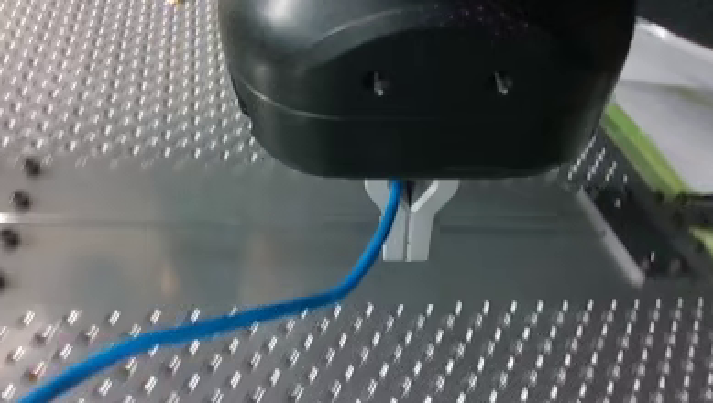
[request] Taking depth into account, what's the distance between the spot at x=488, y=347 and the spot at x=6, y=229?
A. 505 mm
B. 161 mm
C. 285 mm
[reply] C
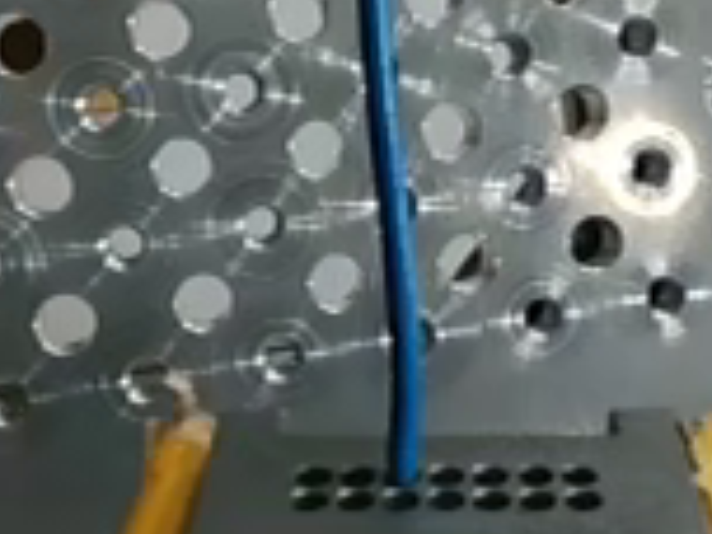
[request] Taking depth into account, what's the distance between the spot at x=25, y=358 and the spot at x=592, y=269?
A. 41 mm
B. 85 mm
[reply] B
